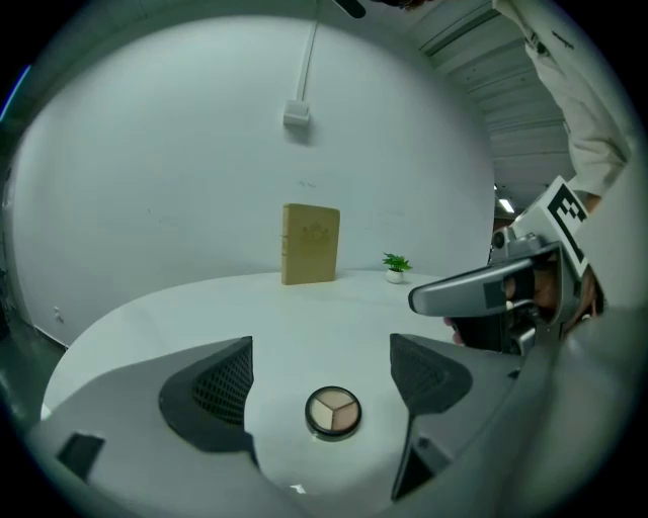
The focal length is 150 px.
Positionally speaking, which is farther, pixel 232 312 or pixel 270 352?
pixel 232 312

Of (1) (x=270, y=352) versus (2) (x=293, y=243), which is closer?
(1) (x=270, y=352)

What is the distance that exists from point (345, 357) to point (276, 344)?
100 millimetres

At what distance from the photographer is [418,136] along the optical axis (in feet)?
2.005

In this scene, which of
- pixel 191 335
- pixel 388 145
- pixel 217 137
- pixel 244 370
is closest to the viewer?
pixel 244 370

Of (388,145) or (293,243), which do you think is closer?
(293,243)

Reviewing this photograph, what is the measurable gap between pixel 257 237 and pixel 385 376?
0.514m

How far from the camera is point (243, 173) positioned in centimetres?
44.0

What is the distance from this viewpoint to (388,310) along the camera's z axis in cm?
32.0

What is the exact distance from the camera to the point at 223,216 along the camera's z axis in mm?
450

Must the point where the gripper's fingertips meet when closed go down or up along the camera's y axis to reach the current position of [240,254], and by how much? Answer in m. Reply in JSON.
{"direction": "up", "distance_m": 0.075}

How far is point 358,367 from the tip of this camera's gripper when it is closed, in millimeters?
109

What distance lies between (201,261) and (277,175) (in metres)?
0.405

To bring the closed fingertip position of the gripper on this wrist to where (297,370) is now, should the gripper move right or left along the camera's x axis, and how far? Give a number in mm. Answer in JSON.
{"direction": "left", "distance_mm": 41}

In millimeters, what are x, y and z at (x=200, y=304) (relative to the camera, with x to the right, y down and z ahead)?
(-266, 94, 271)

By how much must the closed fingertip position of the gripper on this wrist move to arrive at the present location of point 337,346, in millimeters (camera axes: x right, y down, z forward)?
(12, 74, 97)

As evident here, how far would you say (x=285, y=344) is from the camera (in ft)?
0.665

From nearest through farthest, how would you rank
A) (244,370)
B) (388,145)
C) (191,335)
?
(244,370)
(191,335)
(388,145)

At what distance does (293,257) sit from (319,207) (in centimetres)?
15.4

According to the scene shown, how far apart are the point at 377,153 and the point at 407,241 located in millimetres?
442

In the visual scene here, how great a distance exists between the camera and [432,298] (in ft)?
0.350

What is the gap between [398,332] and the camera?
241mm

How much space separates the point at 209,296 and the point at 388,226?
70.5 cm

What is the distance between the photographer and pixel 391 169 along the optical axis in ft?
1.974

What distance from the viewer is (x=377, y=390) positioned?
0.445 feet

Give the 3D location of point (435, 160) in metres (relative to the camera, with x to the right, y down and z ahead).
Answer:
(0.652, -0.587, 0.678)

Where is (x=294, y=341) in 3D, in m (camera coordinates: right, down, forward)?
(-0.045, 0.122, 0.211)
